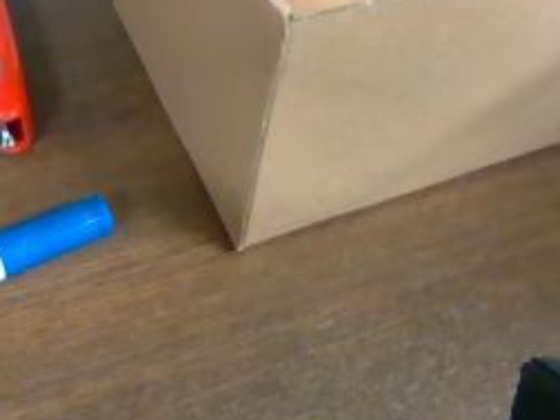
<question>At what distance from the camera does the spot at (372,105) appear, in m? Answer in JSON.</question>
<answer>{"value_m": 0.200}</answer>
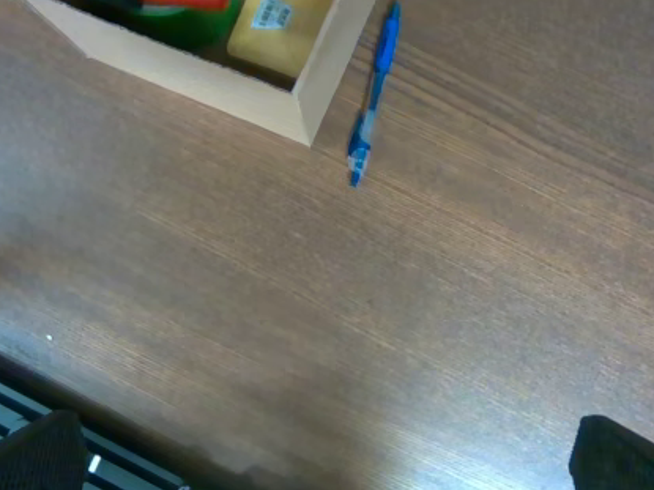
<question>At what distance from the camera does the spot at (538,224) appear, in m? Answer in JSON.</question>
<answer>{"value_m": 0.375}</answer>
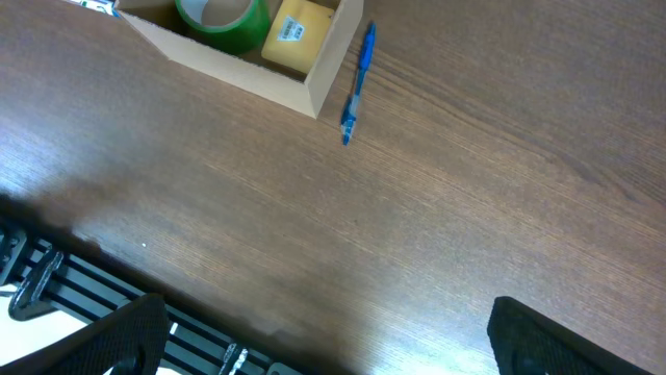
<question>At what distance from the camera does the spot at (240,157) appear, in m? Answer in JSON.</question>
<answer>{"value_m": 0.388}</answer>
